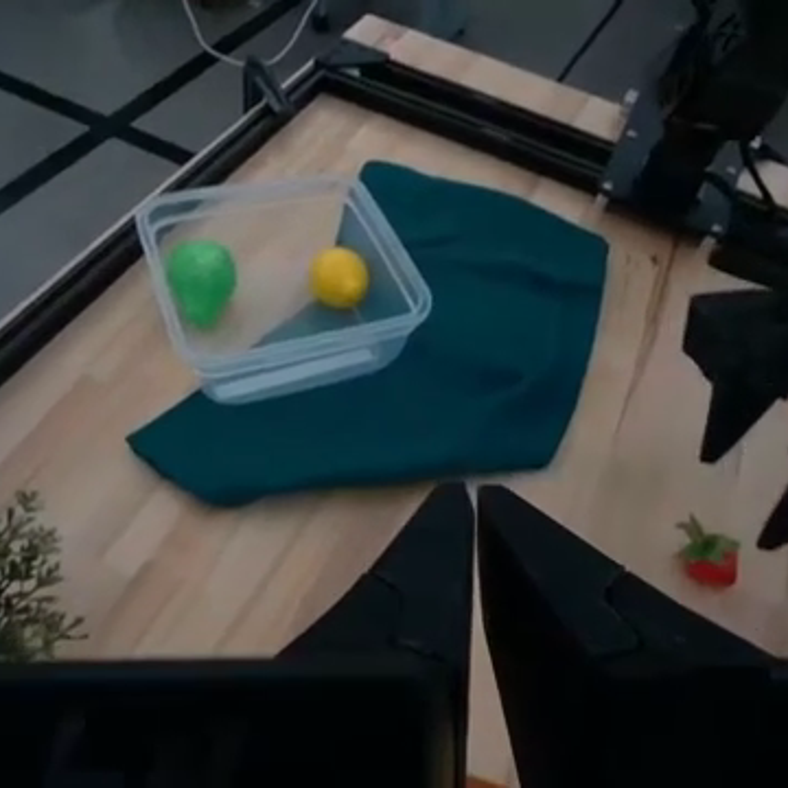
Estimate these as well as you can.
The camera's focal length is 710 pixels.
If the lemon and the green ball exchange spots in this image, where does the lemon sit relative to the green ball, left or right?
left
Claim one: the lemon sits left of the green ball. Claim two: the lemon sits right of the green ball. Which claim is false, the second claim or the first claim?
the first claim
